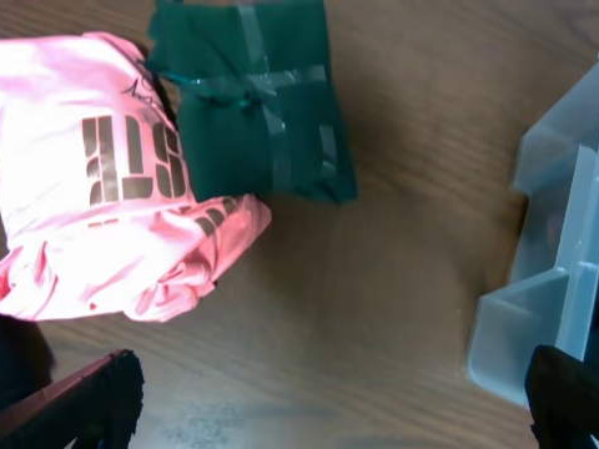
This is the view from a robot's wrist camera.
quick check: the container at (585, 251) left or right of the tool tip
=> Right
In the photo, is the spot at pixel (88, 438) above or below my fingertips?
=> Below
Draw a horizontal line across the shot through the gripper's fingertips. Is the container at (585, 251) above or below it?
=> Above
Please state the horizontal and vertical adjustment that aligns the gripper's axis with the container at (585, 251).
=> Right by 13.1 centimeters, then down by 2.9 centimeters
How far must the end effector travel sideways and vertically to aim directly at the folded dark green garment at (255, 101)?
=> Left by 5.1 centimeters, then up by 2.4 centimeters
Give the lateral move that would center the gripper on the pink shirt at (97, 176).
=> Left by 15.2 centimeters
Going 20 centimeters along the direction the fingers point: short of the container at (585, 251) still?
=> No
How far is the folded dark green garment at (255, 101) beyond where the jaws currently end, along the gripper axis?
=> 23.0 centimeters
